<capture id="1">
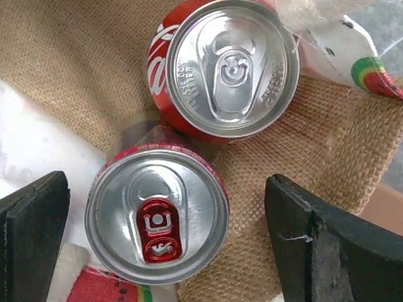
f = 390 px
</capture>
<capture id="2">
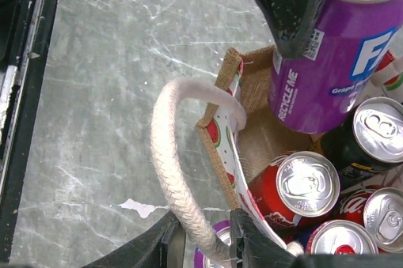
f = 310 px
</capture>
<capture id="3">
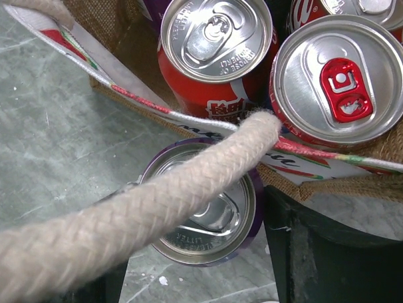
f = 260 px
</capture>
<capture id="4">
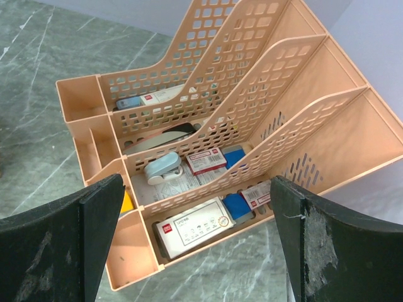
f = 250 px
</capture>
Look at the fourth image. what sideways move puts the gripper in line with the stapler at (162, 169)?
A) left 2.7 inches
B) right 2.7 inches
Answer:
A) left 2.7 inches
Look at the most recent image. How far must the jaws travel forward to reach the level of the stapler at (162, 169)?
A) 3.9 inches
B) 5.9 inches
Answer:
B) 5.9 inches
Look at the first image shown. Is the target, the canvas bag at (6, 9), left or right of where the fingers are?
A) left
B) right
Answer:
A) left
